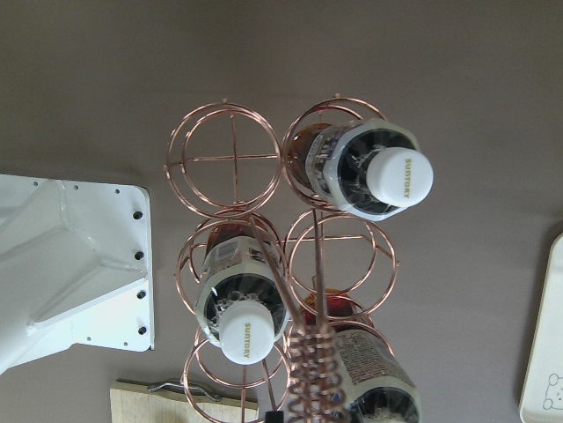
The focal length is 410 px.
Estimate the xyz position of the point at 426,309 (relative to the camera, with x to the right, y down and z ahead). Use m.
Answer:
(0.198, 0.131, 0.562)

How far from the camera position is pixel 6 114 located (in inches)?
21.86

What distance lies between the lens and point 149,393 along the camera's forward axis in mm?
643

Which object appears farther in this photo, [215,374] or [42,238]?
[215,374]

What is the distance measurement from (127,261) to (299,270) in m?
0.243

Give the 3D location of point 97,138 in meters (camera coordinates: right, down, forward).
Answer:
(-0.248, -0.101, 0.549)

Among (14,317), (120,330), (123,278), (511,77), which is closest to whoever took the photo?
(14,317)

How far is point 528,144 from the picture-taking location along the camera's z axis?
1.599 ft

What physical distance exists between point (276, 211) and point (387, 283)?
180mm

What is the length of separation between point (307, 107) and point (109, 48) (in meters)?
0.260

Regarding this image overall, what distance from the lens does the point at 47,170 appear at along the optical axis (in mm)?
571

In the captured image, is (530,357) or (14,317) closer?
(14,317)

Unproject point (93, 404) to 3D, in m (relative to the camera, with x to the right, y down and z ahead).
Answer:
(-0.314, 0.317, 0.681)

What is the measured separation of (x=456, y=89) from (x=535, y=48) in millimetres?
93

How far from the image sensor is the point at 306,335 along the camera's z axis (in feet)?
0.792

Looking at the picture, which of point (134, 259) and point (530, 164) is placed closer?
point (530, 164)

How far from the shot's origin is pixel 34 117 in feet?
1.810

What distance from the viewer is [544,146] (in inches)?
19.13

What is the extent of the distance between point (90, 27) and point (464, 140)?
0.482 meters

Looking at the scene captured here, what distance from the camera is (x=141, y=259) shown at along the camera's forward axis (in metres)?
0.577

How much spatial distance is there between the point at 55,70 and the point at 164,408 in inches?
20.30

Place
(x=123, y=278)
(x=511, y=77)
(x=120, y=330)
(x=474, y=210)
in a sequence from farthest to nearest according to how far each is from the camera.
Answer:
(x=120, y=330), (x=123, y=278), (x=474, y=210), (x=511, y=77)

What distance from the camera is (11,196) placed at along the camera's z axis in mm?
580
